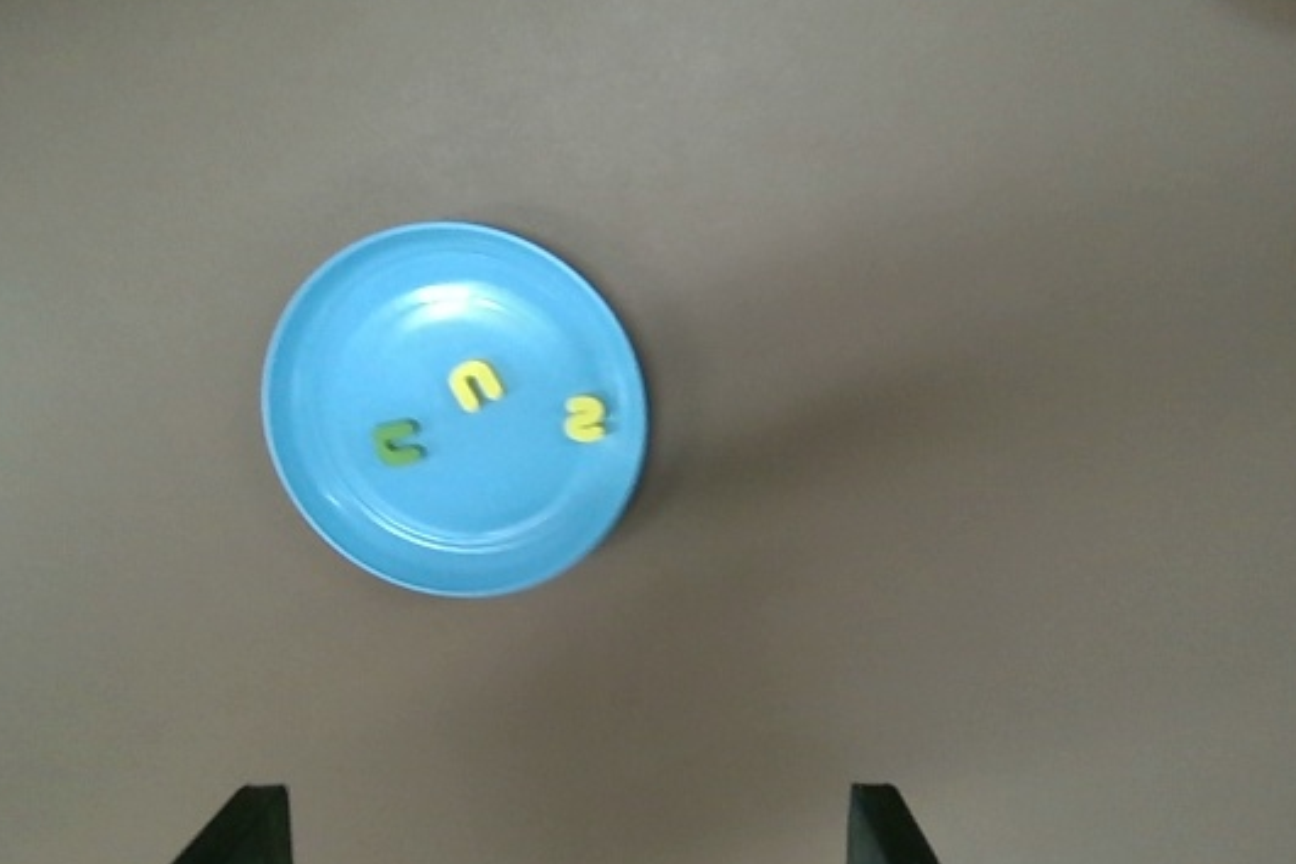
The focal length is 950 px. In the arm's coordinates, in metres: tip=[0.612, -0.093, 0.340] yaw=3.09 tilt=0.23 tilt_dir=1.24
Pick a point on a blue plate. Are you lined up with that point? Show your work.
Blue plate: at (335, 440)
Going straight down, the gripper lands at: (652, 362)
Error right in the picture ≈ -0.170 m
Error up in the picture ≈ -0.037 m
Picture right, in the arm's axes = (cos(yaw), sin(yaw)) = (cos(3.09), sin(3.09)) = (-0.999, 0.052)
Picture up, in the arm's axes = (-sin(yaw), cos(yaw)) = (-0.052, -0.999)
Move = error right × picture right + error up × picture up = -0.170 × (-0.999, 0.052) + (-0.037) × (-0.052, -0.999) = (0.172, 0.028) m
Target = tip + move = (0.612, -0.093) + (0.172, 0.028) = (0.784, -0.065) m
Length of the move = √(0.172² + 0.028²) = 0.174 m
Lined up (within 0.02 m)? 0.174 ≥ 0.02, so no
